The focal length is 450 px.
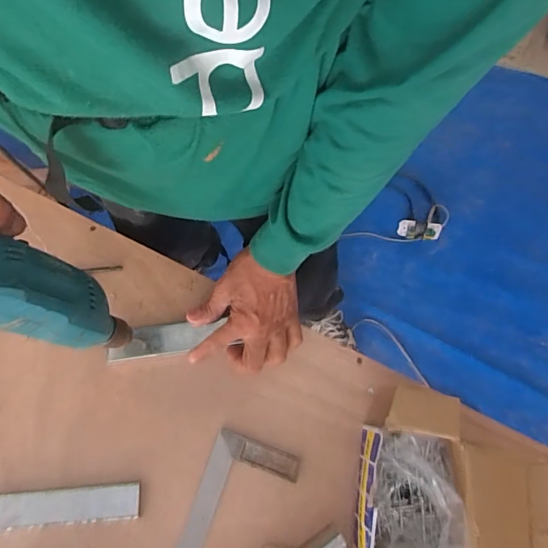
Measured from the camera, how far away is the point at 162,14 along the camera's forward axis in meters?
0.227

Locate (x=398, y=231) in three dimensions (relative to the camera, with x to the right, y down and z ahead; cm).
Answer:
(34.8, -11.8, 126.8)

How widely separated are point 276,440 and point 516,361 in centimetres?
92.8

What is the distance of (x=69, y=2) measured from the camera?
0.199 meters

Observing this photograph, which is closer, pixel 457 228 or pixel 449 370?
pixel 449 370

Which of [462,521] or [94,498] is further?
[94,498]

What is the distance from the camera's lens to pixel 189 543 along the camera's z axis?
1.603 ft

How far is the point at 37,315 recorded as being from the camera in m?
0.347

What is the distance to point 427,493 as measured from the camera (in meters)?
0.461

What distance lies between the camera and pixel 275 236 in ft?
1.501

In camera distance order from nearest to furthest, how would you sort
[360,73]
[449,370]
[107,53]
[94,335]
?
[107,53], [360,73], [94,335], [449,370]

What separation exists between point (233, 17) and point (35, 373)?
1.600ft

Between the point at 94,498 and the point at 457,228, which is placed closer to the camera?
the point at 94,498

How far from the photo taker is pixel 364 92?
13.18 inches

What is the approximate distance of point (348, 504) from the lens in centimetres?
50.4

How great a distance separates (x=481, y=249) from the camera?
1.286 m

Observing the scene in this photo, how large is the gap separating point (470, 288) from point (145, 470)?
104.6 cm

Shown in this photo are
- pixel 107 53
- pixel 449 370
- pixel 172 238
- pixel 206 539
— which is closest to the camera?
pixel 107 53

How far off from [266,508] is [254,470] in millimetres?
42

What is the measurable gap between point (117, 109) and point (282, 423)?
15.54 inches

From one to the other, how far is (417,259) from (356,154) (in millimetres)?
966

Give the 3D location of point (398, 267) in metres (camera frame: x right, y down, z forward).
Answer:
(0.355, -0.017, 1.294)

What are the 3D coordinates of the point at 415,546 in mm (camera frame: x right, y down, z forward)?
(141, 274, 456)
